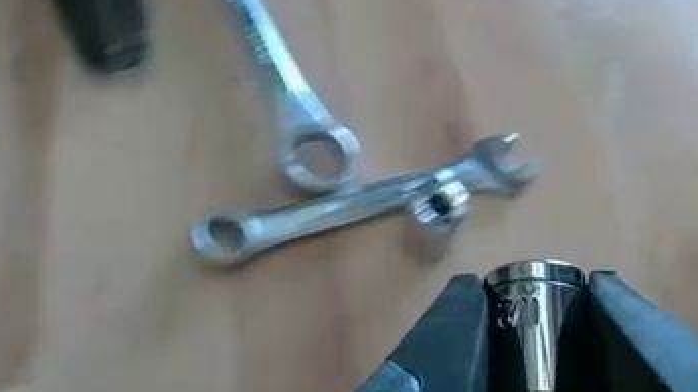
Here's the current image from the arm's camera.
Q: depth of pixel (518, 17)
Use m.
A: 0.269m.
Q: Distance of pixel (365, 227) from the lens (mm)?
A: 203mm.
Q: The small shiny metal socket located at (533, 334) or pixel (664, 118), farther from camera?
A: Pixel (664, 118).
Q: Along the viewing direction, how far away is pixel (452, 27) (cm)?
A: 25.9cm.
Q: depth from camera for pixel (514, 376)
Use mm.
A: 93mm.
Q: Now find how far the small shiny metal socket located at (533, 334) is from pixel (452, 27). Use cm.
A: 18.7cm.
